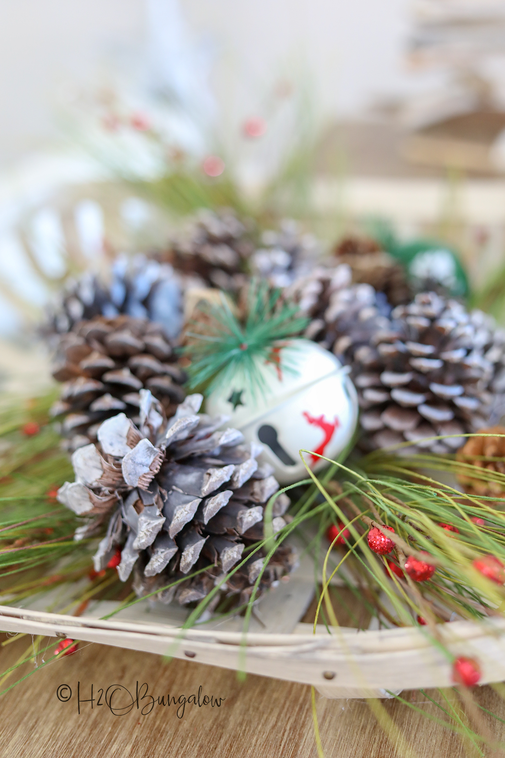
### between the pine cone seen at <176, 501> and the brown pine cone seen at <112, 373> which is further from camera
The brown pine cone.

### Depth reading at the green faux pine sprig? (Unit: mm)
Approximately 314 mm.

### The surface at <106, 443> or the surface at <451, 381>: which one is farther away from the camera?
The surface at <451, 381>.

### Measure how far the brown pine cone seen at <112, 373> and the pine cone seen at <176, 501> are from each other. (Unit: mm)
Approximately 76 mm.

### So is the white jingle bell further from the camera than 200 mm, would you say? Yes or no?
Yes.

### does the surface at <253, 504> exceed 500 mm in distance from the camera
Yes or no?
No.

